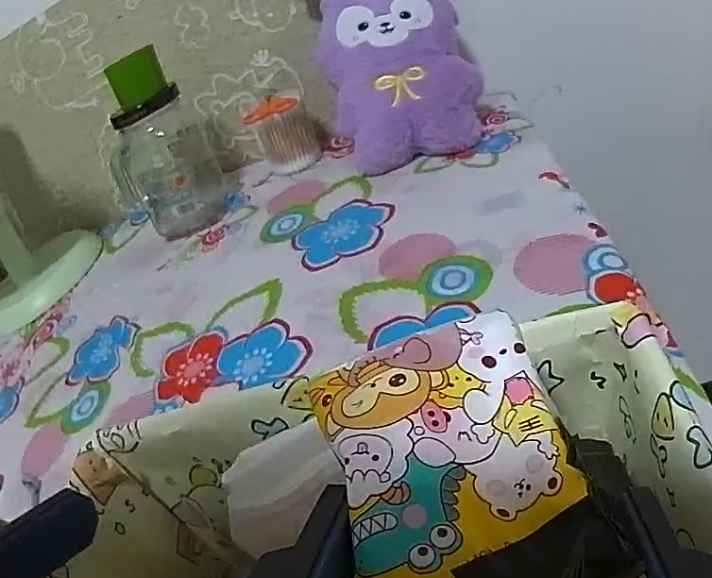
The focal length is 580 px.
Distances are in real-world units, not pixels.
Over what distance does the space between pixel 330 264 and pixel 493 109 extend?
273 millimetres

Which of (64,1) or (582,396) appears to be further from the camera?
(64,1)

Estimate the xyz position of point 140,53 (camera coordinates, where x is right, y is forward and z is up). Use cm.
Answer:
(-20.9, 48.6, 21.8)

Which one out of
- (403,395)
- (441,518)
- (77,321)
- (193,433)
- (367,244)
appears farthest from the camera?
(77,321)

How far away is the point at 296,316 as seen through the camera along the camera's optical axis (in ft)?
1.277

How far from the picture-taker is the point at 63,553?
14.1 cm

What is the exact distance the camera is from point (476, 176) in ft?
1.530

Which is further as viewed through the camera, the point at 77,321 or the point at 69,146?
the point at 69,146

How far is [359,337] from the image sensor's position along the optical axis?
34.8cm

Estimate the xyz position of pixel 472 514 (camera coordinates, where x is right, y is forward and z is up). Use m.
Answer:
(0.020, 0.097, -0.040)

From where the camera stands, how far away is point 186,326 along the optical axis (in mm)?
431

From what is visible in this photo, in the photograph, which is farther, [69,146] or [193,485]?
[69,146]

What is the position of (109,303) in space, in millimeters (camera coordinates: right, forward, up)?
(-237, 521, -8)

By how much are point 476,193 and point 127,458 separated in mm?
336

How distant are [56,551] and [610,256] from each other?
0.324m

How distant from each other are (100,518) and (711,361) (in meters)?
0.993

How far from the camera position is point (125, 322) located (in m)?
0.478

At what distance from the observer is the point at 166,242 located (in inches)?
22.89

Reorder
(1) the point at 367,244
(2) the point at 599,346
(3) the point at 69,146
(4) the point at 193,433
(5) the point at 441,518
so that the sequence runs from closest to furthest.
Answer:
(5) the point at 441,518 → (2) the point at 599,346 → (4) the point at 193,433 → (1) the point at 367,244 → (3) the point at 69,146

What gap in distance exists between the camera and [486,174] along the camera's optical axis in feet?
1.522

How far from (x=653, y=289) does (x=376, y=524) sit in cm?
81.6

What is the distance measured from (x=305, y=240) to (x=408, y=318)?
0.509 feet

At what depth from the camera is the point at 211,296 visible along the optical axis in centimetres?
45.6
